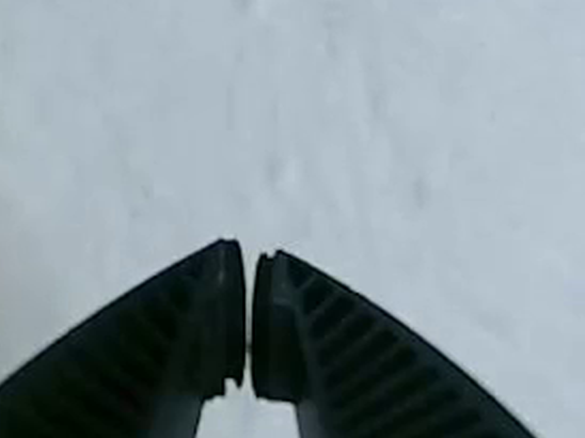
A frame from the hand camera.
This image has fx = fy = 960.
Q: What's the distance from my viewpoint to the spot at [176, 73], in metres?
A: Approximately 0.239 m
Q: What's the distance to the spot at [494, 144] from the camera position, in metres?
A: Approximately 0.241 m
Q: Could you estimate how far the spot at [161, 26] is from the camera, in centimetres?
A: Approximately 24.2 cm
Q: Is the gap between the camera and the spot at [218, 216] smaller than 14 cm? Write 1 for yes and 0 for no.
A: 0
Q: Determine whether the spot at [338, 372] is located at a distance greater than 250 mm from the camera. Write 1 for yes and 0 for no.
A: 0
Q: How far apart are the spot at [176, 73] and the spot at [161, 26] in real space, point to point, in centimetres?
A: Approximately 1.3 cm
